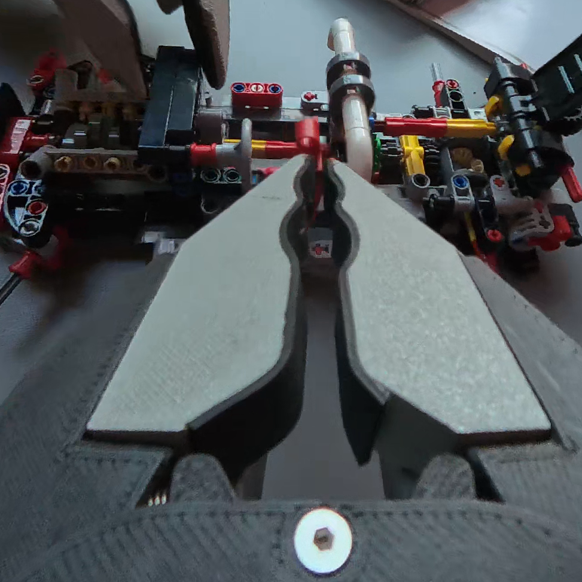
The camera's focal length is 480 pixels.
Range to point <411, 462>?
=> Roughly 2.9 inches.
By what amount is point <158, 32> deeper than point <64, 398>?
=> Roughly 6.7 inches.
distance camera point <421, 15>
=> Roughly 10.2 inches.
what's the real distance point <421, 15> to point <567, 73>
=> Roughly 5.6 inches.
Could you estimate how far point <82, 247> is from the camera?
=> Roughly 7.6 inches.
